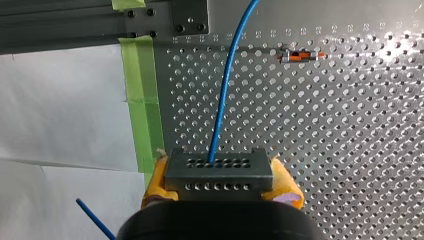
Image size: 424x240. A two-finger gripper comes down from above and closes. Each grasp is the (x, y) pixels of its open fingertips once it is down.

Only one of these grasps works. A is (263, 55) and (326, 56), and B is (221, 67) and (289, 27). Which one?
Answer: A

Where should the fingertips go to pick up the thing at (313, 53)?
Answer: [[294, 38], [294, 71]]

